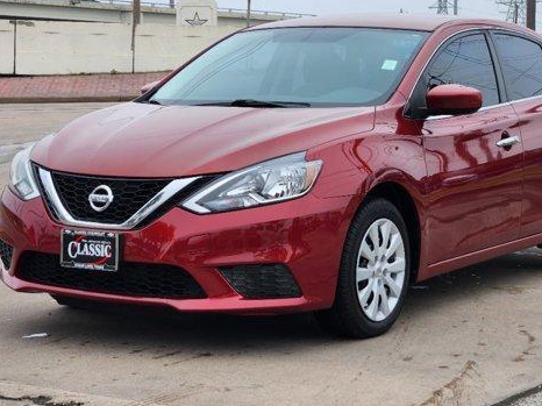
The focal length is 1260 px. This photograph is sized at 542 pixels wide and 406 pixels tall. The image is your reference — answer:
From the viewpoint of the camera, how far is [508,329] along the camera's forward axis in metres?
6.33

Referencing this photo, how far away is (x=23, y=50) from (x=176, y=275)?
33709mm

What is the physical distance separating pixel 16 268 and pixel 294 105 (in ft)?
5.24

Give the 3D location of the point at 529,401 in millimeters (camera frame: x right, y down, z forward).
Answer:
(1006, 773, 4881)

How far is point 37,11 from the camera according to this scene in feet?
263

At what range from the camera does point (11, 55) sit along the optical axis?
1494 inches

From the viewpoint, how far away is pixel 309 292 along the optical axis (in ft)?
18.5

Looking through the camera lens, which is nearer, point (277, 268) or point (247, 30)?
point (277, 268)

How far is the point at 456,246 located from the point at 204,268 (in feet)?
5.71

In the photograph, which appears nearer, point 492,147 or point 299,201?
point 299,201

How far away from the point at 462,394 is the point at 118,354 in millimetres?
1630

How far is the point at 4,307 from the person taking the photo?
271 inches

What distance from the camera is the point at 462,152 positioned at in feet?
21.9

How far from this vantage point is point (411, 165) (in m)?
6.24

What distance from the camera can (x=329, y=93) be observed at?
6536 millimetres

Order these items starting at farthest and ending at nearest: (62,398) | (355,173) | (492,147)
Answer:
1. (492,147)
2. (355,173)
3. (62,398)

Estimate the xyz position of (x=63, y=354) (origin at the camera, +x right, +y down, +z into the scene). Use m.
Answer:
(-0.94, 0.69, 5.76)

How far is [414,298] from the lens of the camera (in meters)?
7.19

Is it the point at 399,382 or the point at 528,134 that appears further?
the point at 528,134

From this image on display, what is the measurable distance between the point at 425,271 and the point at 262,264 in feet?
4.08

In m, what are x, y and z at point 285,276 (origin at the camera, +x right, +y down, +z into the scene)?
(0.06, 0.33, 5.60)

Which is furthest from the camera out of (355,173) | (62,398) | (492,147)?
(492,147)

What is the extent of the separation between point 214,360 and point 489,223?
6.82ft
